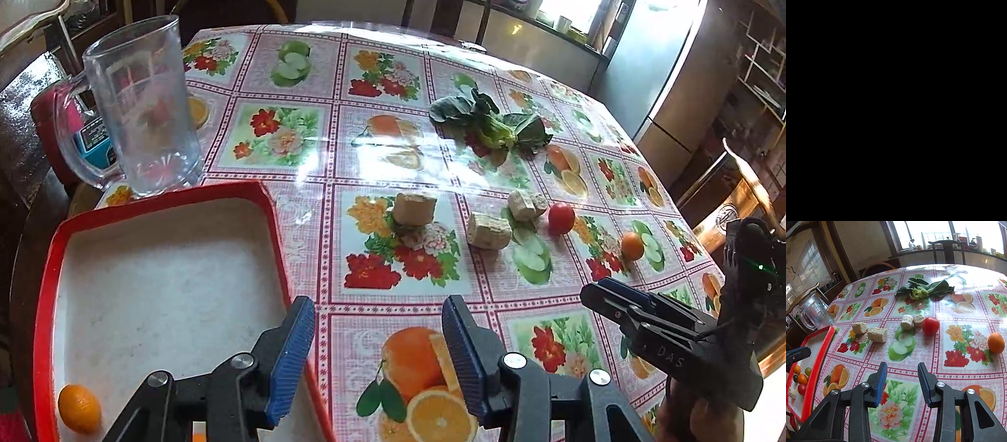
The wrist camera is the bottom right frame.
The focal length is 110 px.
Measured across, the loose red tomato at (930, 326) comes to 3 centimeters.
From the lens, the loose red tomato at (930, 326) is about 17 centimeters away.
